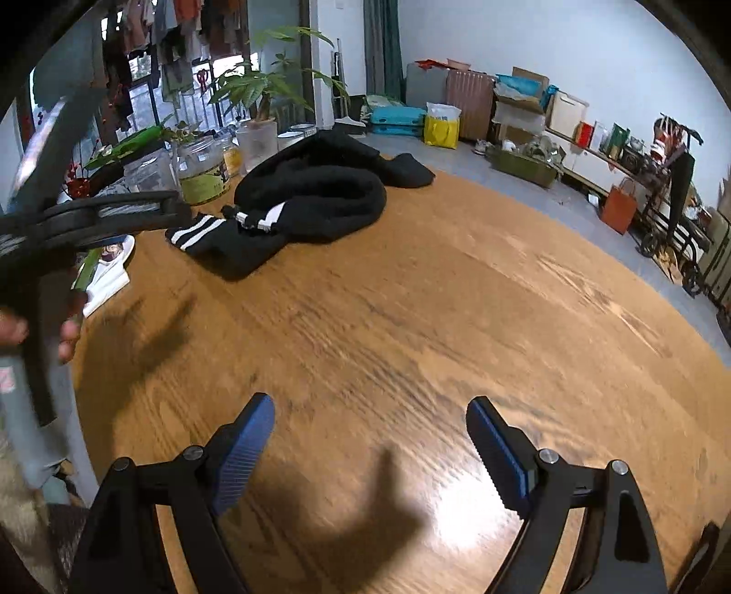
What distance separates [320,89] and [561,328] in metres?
2.77

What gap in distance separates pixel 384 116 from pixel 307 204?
2.42m

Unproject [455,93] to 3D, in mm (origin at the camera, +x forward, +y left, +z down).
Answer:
(1790, -811, -2029)

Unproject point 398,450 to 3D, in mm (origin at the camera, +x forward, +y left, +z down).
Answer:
(193, -25, 95)

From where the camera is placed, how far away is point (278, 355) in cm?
24.8

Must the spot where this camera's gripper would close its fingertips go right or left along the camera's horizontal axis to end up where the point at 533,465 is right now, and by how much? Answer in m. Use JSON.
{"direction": "right", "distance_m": 0.052}

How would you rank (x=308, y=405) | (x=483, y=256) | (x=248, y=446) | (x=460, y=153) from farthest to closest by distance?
(x=460, y=153) > (x=483, y=256) > (x=308, y=405) > (x=248, y=446)

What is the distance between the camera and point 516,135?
1.55m

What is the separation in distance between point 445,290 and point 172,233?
0.43 meters

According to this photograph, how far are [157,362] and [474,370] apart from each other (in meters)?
0.32

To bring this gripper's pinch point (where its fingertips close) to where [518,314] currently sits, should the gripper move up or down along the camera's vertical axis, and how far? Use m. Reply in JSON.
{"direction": "up", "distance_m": 0.045}

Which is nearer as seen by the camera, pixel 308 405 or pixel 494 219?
pixel 308 405

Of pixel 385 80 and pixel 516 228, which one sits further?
pixel 385 80

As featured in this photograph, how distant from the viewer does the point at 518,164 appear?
1.55 m

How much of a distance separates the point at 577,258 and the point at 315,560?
512 millimetres

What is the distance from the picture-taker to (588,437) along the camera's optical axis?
18.7 cm

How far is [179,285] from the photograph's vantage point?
12.19 inches

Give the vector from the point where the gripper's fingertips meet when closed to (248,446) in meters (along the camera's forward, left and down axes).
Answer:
(-0.041, 0.042, 0.008)

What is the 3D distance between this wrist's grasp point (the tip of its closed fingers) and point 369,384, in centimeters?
10.3

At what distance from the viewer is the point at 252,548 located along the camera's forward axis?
13.9 centimetres

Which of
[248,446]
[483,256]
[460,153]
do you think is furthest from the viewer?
[460,153]

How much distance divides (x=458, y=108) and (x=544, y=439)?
2.70m

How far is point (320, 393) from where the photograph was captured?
22.4 cm

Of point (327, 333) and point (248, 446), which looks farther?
point (327, 333)

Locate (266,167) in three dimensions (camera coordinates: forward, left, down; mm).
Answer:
(405, 164, -260)

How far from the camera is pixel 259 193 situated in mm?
384

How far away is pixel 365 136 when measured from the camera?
210.9 centimetres
